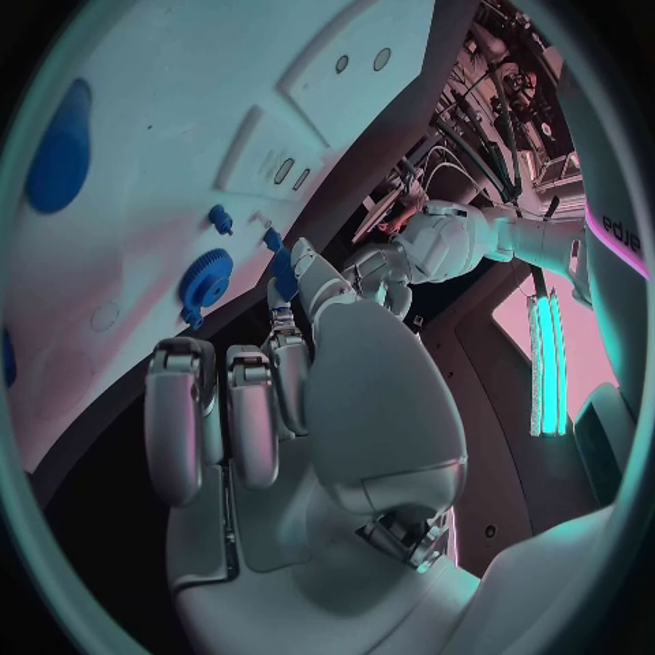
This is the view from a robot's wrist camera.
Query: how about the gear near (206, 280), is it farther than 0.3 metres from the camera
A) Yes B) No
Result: B
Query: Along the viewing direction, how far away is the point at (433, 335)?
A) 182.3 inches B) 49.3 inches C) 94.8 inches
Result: C
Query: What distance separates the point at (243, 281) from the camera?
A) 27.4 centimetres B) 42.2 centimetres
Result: A
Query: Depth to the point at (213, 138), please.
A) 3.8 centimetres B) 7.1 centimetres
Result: B
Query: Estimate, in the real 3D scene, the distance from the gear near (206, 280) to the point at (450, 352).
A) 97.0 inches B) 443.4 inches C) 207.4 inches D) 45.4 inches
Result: A
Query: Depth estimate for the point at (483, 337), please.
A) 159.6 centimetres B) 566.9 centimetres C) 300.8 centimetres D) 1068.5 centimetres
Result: A
